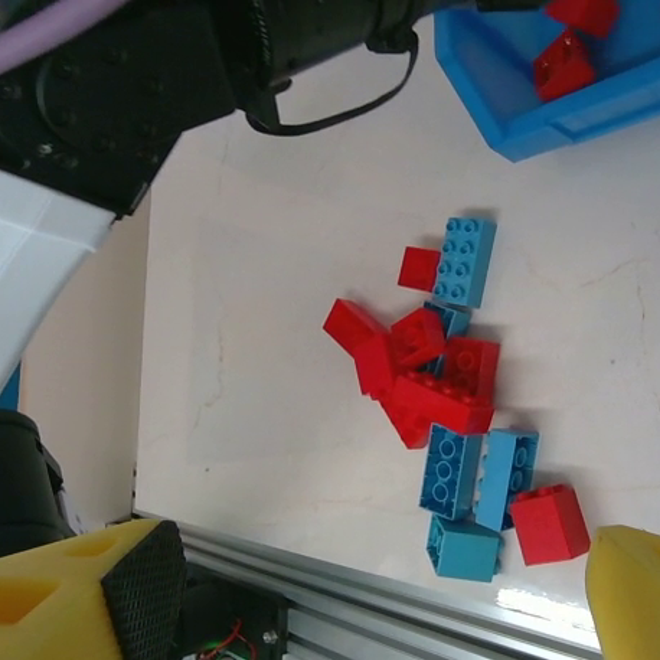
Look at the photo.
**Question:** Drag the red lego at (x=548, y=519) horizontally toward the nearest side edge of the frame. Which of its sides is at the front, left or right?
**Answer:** Right.

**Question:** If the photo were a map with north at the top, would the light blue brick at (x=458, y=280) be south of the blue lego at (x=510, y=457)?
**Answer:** No.

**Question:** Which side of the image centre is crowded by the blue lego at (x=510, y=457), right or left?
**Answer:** Right.

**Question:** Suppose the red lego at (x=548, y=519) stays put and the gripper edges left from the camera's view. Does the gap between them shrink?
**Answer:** No.

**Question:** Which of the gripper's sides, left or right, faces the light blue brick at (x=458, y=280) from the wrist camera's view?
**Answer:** Right.

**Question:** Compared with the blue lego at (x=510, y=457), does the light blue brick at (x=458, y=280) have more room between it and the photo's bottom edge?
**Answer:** Yes.

